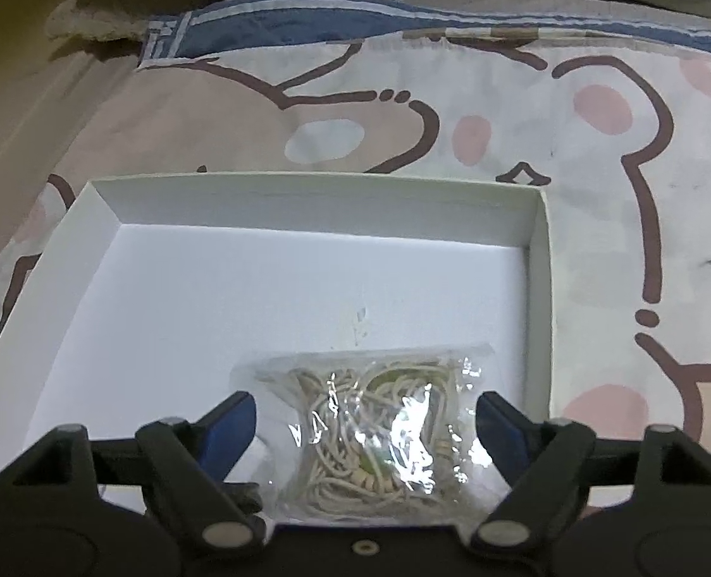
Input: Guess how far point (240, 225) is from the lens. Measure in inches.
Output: 12.4 inches
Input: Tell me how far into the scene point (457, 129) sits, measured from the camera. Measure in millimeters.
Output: 324 millimeters
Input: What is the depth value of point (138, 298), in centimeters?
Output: 30.2 centimeters
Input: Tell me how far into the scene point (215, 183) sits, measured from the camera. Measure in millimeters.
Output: 286 millimeters
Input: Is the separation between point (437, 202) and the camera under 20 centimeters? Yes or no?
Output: no
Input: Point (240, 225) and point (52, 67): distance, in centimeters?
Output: 53.8 centimeters
